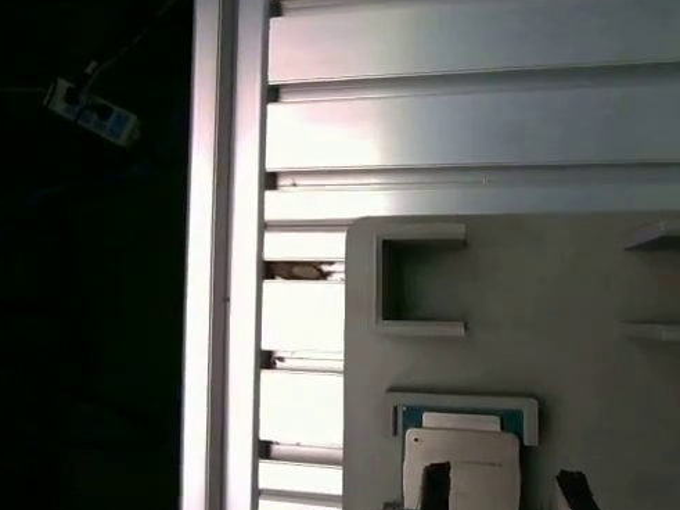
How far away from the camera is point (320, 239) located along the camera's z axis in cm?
24.1

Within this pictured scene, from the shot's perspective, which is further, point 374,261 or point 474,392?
point 474,392

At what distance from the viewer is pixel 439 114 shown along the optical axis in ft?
0.774

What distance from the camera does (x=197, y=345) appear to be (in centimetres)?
24.5

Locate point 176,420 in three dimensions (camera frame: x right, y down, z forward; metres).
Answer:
(-0.332, 0.336, 1.084)

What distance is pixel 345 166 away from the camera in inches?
9.49

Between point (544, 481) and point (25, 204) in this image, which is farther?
point (25, 204)

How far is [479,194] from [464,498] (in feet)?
0.391

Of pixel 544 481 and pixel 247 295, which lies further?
pixel 247 295

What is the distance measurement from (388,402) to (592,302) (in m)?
0.087

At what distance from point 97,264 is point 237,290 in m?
1.010

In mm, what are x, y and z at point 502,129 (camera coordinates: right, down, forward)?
(67, -51, 231)

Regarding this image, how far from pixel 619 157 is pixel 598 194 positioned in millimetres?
17

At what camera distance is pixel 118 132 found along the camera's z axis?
1.161 metres

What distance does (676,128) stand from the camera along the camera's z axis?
21.8 cm

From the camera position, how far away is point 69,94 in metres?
1.188

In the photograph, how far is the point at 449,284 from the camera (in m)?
0.224

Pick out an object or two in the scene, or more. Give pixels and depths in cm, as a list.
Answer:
- ribbed aluminium desk (506, 124): 23.0 cm
- cpu (464, 480): 20.1 cm
- pale grey holder plate (575, 290): 21.4 cm
